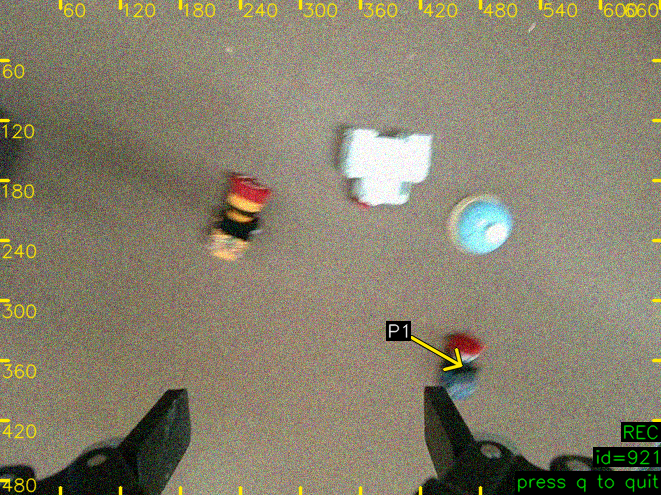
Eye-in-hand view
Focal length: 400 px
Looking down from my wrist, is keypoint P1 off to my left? nope
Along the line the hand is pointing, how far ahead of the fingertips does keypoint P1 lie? 12.1 inches
